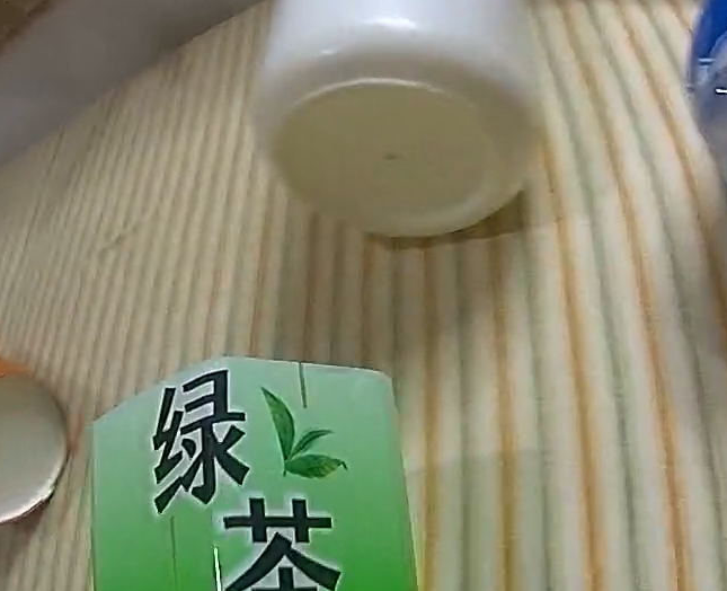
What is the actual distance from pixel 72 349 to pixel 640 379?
8.13 inches

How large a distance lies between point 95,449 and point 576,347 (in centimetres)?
10.7

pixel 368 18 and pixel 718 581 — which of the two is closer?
pixel 718 581

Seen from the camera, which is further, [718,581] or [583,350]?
[583,350]

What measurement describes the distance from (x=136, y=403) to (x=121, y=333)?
137 millimetres

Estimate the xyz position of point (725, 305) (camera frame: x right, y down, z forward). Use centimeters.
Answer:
(8.3, -0.2, 14.5)

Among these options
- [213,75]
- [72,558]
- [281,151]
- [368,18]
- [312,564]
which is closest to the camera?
[312,564]

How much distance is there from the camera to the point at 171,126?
308 millimetres

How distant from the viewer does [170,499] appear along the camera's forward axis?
3.93 inches

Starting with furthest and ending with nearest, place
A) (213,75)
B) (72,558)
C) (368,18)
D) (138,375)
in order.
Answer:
(213,75), (138,375), (72,558), (368,18)

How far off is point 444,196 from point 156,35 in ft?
0.865

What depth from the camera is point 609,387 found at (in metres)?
0.148

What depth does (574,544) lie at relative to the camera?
13.3 cm

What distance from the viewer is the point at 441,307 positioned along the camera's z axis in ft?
0.595

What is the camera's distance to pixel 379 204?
7.12 inches

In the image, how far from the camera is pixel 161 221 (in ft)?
0.879

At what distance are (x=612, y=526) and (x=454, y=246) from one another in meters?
0.087

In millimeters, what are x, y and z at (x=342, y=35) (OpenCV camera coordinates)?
(-3, -57, 146)

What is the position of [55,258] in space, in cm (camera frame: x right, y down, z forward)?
(-14.1, -2.1, 30.2)

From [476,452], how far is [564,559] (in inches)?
1.30

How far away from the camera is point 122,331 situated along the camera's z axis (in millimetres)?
244

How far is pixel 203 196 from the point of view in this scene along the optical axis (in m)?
0.263

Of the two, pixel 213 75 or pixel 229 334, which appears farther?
pixel 213 75
